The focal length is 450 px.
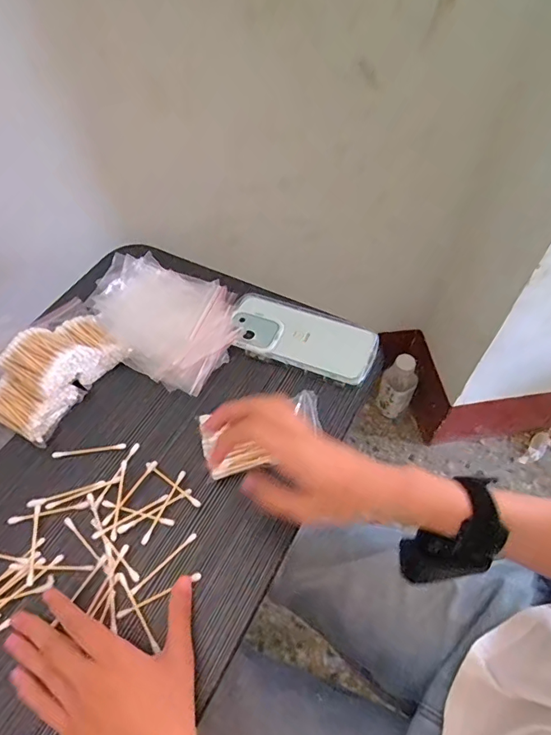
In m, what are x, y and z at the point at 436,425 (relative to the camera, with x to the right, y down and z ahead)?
(0.339, 0.123, 0.936)

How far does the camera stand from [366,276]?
32.91 inches

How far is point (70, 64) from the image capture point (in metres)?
0.532

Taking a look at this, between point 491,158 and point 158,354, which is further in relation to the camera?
point 491,158

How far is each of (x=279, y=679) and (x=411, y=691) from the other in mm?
134

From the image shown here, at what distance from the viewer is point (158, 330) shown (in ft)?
1.585

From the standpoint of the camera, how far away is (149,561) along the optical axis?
14.84 inches

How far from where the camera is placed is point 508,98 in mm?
472

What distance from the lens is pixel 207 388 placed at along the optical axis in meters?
0.456

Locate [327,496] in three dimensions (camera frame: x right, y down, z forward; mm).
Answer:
(36, 90, 309)

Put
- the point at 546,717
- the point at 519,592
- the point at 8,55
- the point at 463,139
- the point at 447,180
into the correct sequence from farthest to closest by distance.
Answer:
the point at 447,180, the point at 463,139, the point at 8,55, the point at 519,592, the point at 546,717

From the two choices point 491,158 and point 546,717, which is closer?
point 546,717

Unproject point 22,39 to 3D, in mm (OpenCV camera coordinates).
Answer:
(-285, -369, 516)

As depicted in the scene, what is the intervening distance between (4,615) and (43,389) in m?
0.191

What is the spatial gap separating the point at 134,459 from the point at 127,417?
4.7 centimetres

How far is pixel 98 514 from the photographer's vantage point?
398 mm

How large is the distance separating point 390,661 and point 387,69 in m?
0.693

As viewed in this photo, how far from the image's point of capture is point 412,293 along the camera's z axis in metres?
0.860

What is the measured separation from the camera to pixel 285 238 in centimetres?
74.9

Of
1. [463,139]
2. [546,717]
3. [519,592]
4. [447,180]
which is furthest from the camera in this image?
[447,180]

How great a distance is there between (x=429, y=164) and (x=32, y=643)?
770 mm

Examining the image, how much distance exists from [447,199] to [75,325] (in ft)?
2.050

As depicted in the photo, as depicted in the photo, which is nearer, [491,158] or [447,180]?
[491,158]
